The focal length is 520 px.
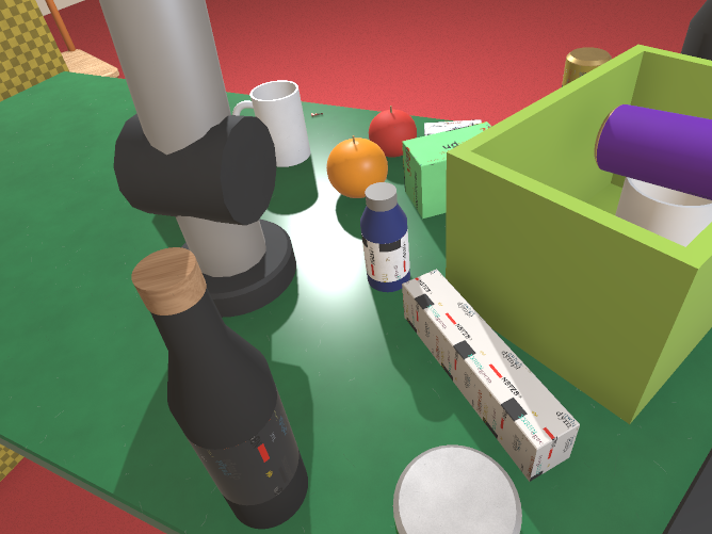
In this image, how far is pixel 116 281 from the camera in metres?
0.60

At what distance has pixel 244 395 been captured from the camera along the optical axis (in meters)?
0.29

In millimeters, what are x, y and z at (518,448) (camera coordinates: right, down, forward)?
(119, 132, 379)

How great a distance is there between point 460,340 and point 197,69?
0.31 metres

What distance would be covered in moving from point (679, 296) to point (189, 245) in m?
0.43

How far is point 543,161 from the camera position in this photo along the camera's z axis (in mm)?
498

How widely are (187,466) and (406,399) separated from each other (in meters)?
0.19

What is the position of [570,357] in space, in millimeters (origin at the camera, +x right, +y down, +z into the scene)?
(178, 75, 423)

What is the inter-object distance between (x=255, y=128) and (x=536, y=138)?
10.25 inches

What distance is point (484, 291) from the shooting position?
0.47 m

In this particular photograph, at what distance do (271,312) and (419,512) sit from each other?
0.26 metres

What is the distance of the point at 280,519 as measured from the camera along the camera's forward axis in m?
0.38

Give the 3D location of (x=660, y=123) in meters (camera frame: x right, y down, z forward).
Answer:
(0.270, -0.128, 0.442)

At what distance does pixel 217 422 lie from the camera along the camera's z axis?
0.29 m

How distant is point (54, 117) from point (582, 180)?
36.31 inches

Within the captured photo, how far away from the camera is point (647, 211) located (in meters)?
0.48

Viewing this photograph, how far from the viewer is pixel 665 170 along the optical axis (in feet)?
1.44

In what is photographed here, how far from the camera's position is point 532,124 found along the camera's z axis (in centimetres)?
45.3
